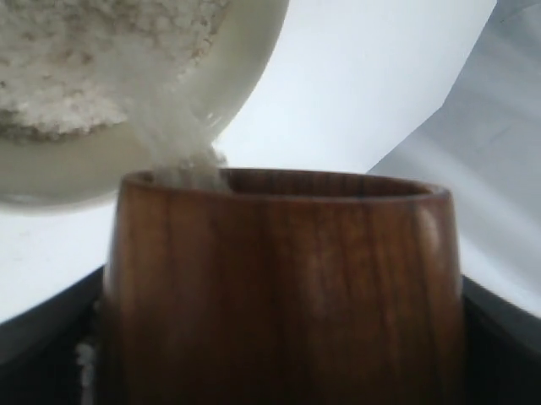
<question>Which lies at a shorter distance from the camera: the spot at (104, 214) or the bowl at (102, 164)?</question>
<answer>the bowl at (102, 164)</answer>
<question>Which lies at a shorter distance from the camera: the spot at (40, 185) or the cup at (282, 288)?</question>
<answer>the cup at (282, 288)</answer>
<question>Which lies at a shorter distance from the camera: the spot at (275, 165) or the spot at (225, 278)?</question>
<answer>the spot at (225, 278)</answer>
<question>Which lies at a shorter distance from the camera: the spot at (311, 144) or the spot at (166, 380)?</question>
<answer>the spot at (166, 380)</answer>
<question>the depth at the spot at (135, 100)?</question>
<answer>about 15.6 cm</answer>
<question>If you stretched a string from the spot at (311, 144) straight to the bowl at (102, 164), how long would it be?</question>
<answer>about 27.1 cm</answer>
